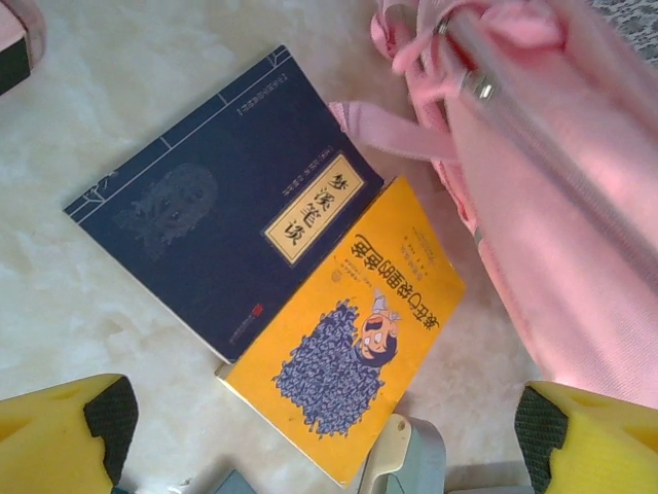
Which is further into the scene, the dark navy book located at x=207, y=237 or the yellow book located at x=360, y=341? yellow book
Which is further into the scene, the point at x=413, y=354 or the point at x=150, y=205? point at x=413, y=354
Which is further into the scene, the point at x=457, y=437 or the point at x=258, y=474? point at x=457, y=437
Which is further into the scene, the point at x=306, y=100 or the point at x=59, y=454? point at x=306, y=100
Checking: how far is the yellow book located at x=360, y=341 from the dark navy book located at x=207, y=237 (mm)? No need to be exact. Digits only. 143
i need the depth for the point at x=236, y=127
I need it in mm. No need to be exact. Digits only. 267
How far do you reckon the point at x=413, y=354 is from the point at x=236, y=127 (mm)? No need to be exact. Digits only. 234
